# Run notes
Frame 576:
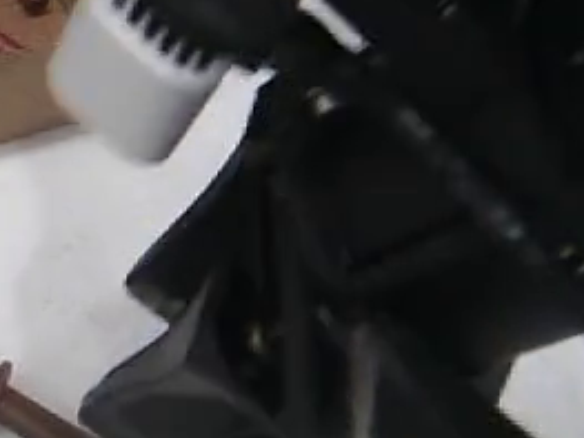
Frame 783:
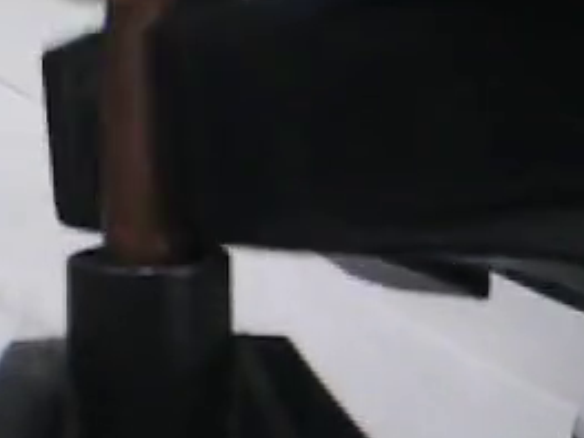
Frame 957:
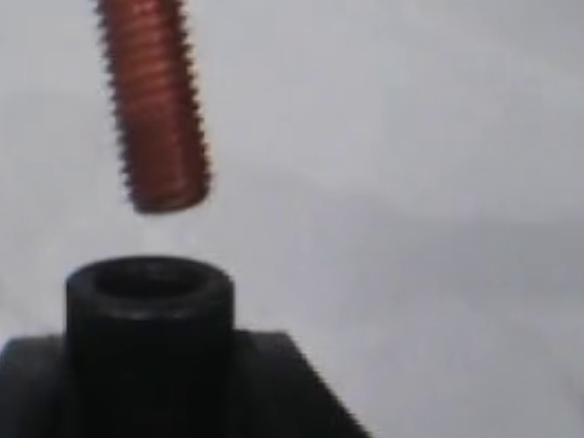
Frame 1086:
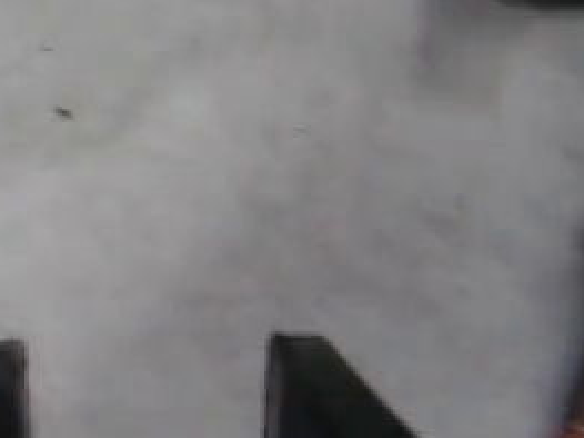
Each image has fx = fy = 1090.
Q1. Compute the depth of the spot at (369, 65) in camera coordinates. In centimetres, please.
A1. 22.9

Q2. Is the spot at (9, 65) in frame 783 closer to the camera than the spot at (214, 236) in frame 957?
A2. no

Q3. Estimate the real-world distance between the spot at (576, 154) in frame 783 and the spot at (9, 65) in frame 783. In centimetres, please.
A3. 63.5

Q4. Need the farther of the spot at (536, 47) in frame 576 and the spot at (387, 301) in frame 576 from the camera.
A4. spot at (387, 301) in frame 576

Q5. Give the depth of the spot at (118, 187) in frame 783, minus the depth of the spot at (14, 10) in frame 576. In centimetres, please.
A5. -25.2

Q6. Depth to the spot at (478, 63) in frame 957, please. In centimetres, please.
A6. 70.0

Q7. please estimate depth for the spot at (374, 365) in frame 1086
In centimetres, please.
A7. 23.2

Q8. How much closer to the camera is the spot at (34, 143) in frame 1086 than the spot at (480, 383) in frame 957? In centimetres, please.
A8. 31.0

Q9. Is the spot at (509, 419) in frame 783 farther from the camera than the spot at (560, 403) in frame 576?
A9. yes

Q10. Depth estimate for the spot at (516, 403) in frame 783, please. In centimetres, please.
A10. 73.8

